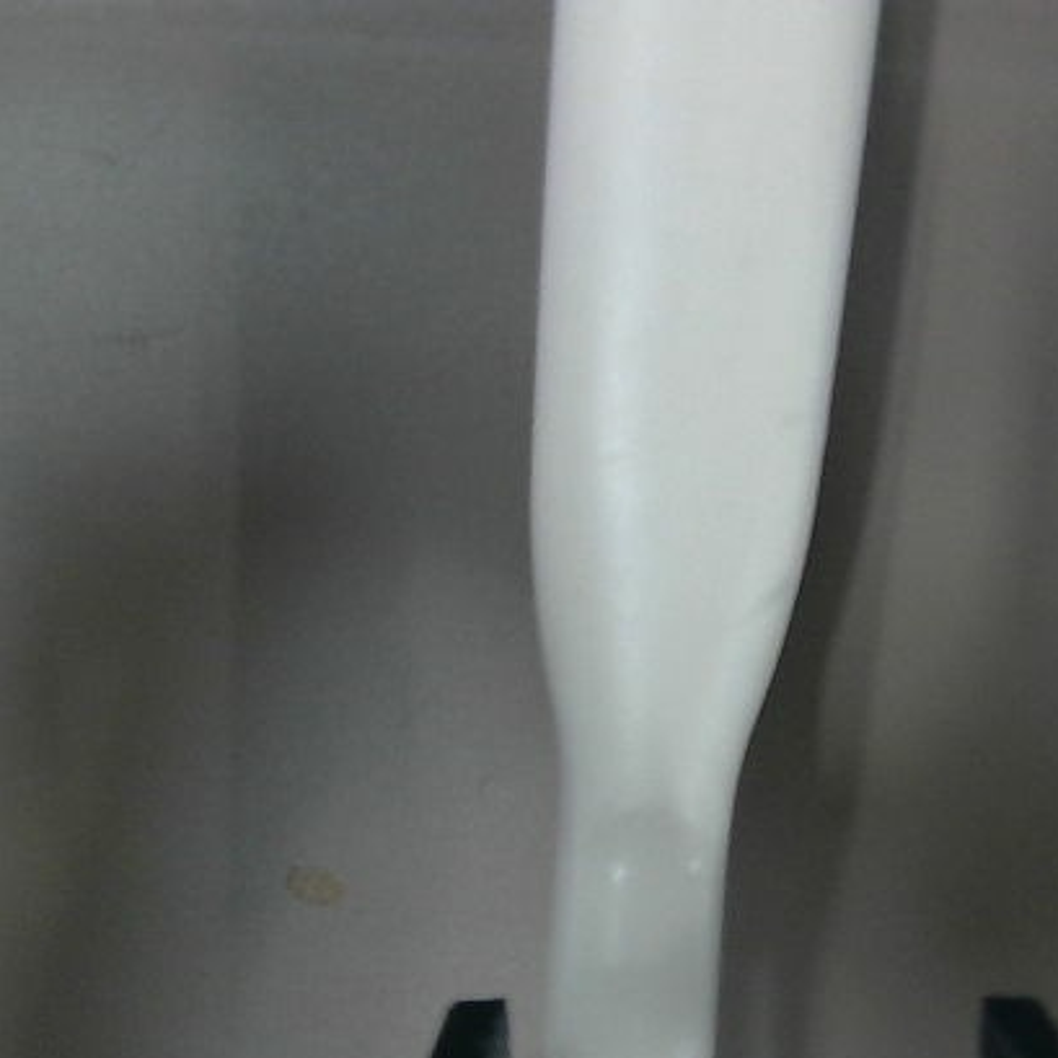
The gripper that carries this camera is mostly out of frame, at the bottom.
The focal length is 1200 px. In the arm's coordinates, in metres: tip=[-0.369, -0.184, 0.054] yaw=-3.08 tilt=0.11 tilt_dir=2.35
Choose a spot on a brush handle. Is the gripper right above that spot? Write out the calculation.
Brush handle: at (707, 117)
Where the gripper would land: (738, 974)
Gap right in the picture ≈ -0.006 m
Gap up in the picture ≈ 0.118 m
Picture right, in the arm's axes = (cos(yaw), sin(yaw)) = (cos(-3.08), sin(-3.08)) = (-0.998, -0.062)
Picture up, in the arm's axes = (-sin(yaw), cos(yaw)) = (0.062, -0.998)
Move = gap right × picture right + gap up × picture up = -0.006 × (-0.998, -0.062) + 0.118 × (0.062, -0.998) = (0.013, -0.117) m
Goal = tip + move = (-0.369, -0.184) + (0.013, -0.117) = (-0.356, -0.301) m
Length of the move = √(0.013² + (-0.117)²) = 0.118 m
Lined up (within 0.02 m)? 0.118 ≥ 0.02, so no
